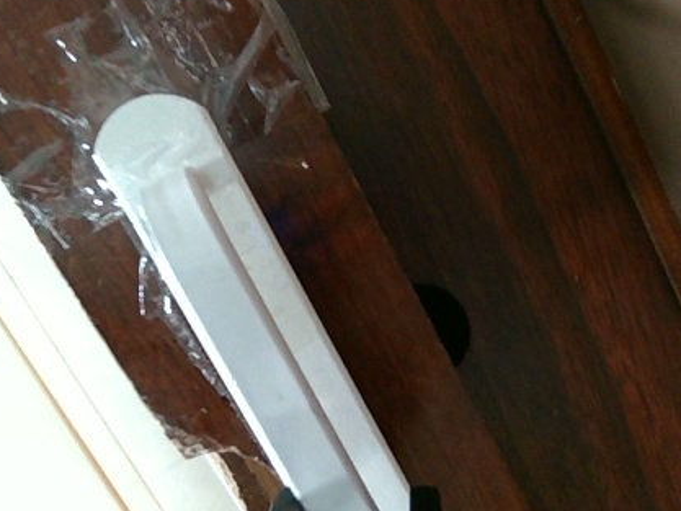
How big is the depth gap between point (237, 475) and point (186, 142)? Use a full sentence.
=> In this image, point (237, 475) is behind point (186, 142) by roughly 4.3 cm.
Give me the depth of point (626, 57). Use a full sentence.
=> From the look of it, point (626, 57) is 23.6 cm from the camera.
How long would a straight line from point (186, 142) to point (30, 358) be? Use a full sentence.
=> Going straight from point (186, 142) to point (30, 358) covers 15.7 cm.
